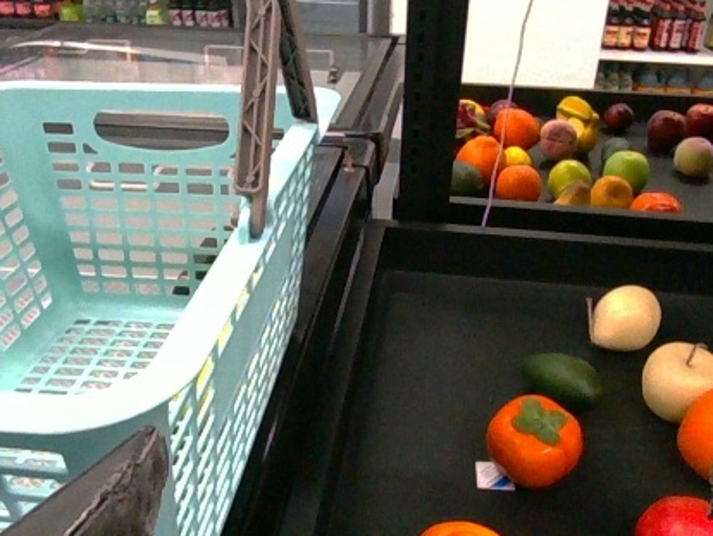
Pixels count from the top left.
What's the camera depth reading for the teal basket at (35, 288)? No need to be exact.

557 millimeters.

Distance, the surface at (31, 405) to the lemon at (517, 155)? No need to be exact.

1190 millimeters.

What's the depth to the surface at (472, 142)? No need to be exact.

1252 millimeters.

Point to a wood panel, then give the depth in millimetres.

No wood panel in this image.

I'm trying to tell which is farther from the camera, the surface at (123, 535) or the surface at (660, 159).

The surface at (660, 159).

